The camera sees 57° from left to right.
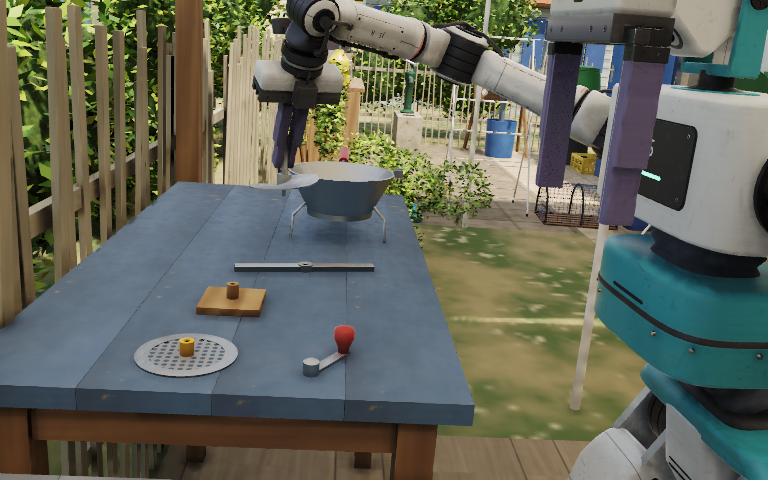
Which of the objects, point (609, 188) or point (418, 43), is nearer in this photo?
point (609, 188)

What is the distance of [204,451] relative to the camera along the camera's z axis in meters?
2.046

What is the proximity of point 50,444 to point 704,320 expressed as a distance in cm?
190.8

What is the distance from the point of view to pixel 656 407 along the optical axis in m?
1.161

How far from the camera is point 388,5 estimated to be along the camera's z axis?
1332.3 cm

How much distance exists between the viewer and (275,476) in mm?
1998

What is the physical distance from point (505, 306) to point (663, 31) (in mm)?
3052

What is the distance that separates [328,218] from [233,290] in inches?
15.78

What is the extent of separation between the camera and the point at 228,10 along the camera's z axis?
5.825 metres

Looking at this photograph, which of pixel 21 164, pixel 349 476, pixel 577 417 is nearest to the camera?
pixel 21 164

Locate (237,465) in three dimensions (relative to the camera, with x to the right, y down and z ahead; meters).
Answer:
(-0.419, 0.645, 2.036)

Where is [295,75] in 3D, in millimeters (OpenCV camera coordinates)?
(-130, -243, 1049)

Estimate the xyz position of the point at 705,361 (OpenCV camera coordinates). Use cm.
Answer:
(37.2, 14.0, 82.3)

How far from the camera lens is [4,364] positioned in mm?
832

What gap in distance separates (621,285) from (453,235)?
3.765 meters

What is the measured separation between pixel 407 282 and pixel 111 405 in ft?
1.835

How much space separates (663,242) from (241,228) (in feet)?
2.832

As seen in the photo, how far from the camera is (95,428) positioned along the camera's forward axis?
84.4 centimetres

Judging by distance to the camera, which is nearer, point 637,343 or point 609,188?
point 609,188

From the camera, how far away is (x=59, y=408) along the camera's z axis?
0.797 metres

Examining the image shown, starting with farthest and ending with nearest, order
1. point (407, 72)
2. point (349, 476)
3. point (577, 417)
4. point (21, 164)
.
point (407, 72) > point (577, 417) > point (349, 476) > point (21, 164)

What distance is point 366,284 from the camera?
1.198 m

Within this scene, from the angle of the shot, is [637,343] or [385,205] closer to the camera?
[637,343]
